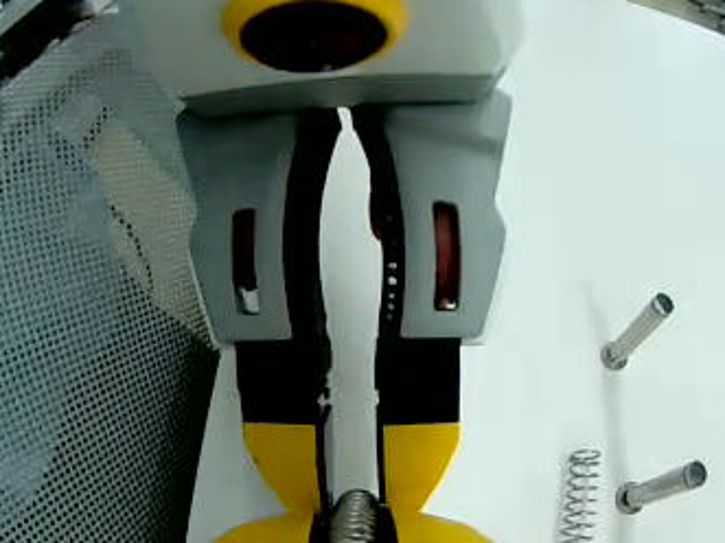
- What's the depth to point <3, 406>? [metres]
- 0.154 metres
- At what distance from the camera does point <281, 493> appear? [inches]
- 4.7 inches
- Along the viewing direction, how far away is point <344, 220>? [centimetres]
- 29.5 centimetres
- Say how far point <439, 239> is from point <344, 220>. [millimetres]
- 185 millimetres
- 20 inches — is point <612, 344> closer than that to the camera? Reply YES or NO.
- YES
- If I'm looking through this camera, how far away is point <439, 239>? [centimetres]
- 11.4 centimetres
